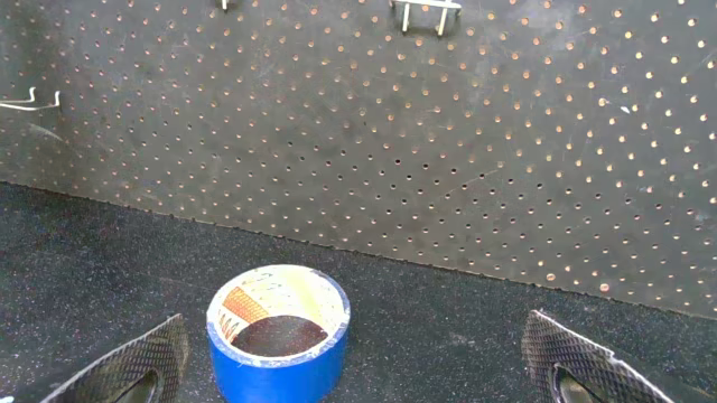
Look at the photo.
1. If I'm looking through this camera, how far away is the blue tape roll at pixel column 278, row 334?
A: 50.7 centimeters B: 27.8 centimeters C: 15.2 centimeters D: 8.3 centimeters
B
2. The surface at column 491, row 64 — depth?
A: 29.3 centimeters B: 14.0 centimeters C: 20.3 centimeters
A
3. How far back from the lens is the surface at column 553, row 113?
A: 10.2 centimeters B: 17.5 centimeters C: 30.0 centimeters
C
